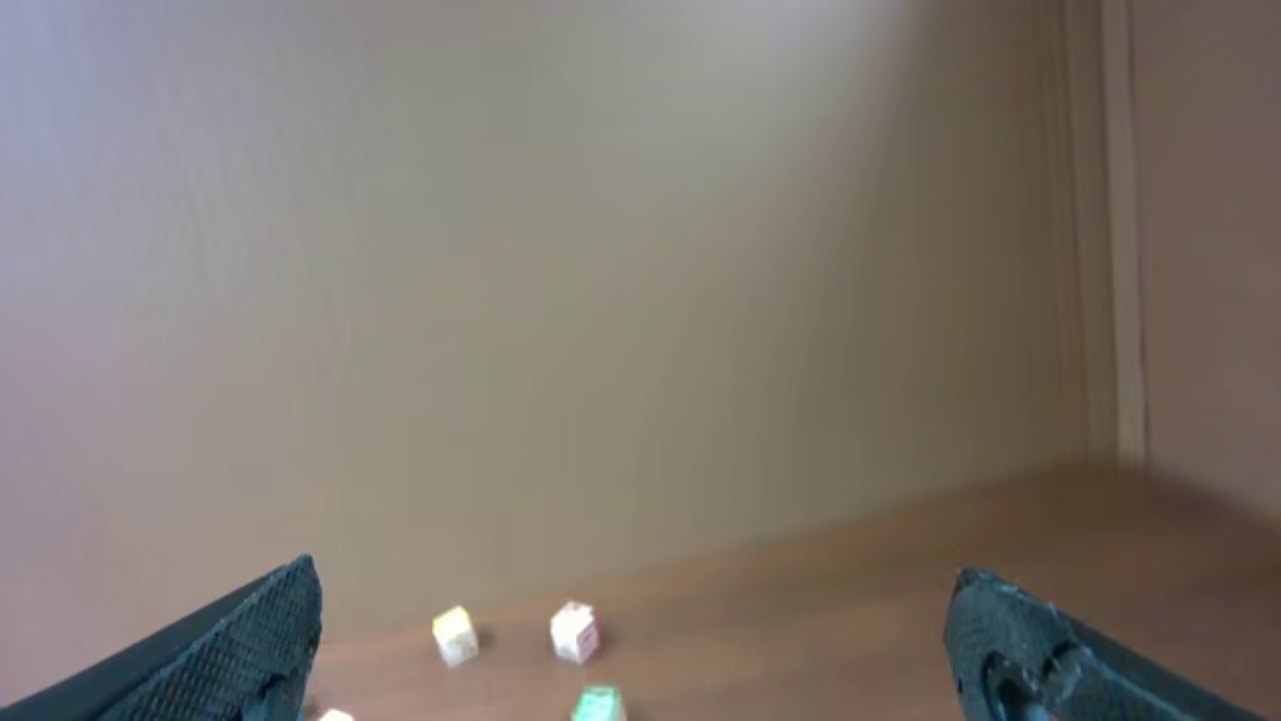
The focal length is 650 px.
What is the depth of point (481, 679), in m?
0.569
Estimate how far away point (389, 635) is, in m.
0.667
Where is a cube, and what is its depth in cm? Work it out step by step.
Location: (451, 627)
Edges: (446, 611), (464, 660)
Size in pixels = √((464 - 446)² + (660 - 611)²) = 52 px
Real size ≈ 4.8 cm
Distance = focal length × real size / size in pixels = 650 × 4.8 / 52 = 60.0 cm
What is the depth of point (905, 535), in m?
0.633
